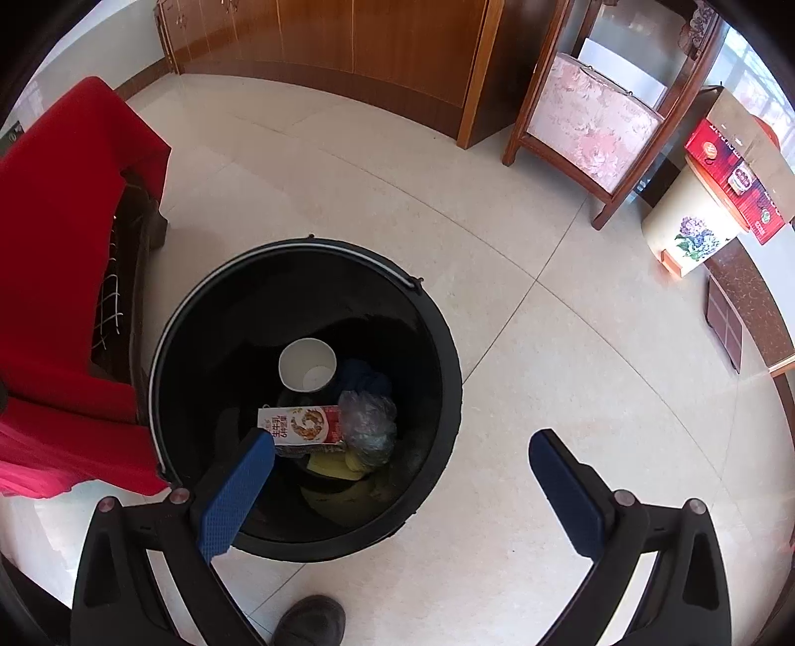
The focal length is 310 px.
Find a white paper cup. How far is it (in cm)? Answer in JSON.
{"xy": [307, 362], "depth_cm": 35.9}
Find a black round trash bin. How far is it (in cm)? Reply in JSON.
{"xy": [335, 292], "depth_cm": 28.2}
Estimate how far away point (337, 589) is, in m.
0.329
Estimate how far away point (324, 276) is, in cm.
26.1
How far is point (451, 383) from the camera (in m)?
0.200
